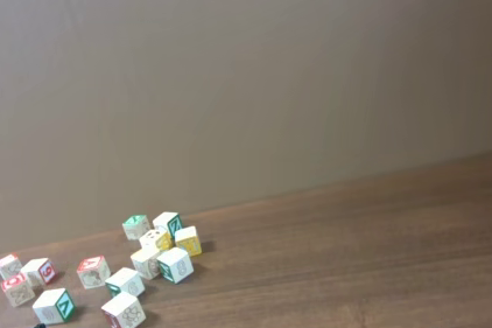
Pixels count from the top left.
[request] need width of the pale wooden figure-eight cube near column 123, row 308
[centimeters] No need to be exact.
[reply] 4
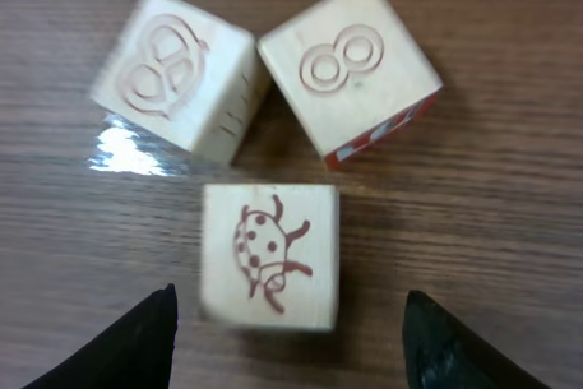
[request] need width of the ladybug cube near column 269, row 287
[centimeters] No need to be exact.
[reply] 3
